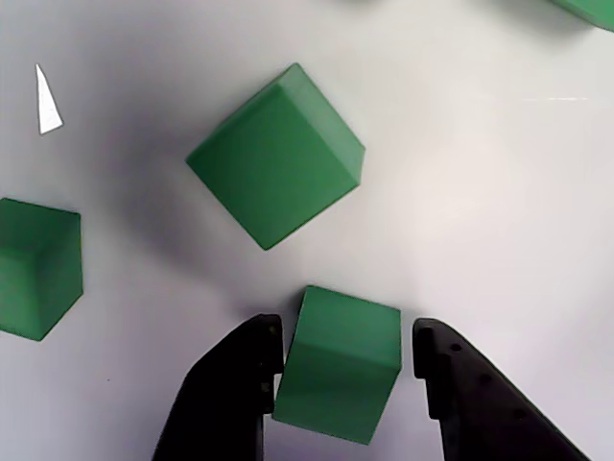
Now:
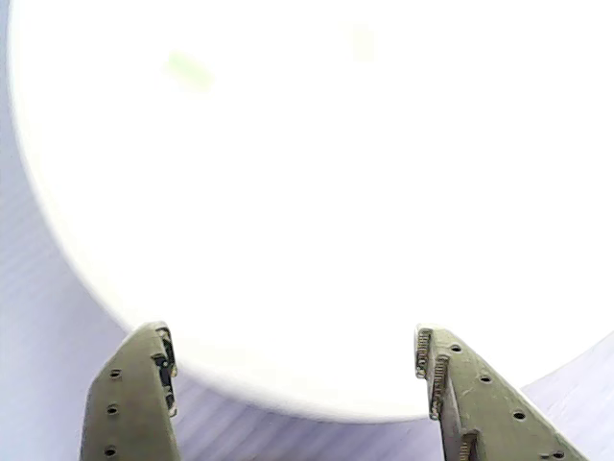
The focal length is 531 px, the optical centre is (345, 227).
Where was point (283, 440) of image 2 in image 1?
out of view
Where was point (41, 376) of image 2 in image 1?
out of view
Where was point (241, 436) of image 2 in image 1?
out of view
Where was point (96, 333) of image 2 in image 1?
out of view
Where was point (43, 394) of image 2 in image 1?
out of view
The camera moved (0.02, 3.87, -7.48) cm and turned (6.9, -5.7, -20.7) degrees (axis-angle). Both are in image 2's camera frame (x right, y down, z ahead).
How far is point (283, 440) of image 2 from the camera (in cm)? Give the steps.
Same point in image 1: out of view, so can't triangulate
Depth by eye ≈ 20.8 cm
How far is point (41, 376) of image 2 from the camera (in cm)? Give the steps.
Same point in image 1: out of view, so can't triangulate
Depth by eye ≈ 23.2 cm
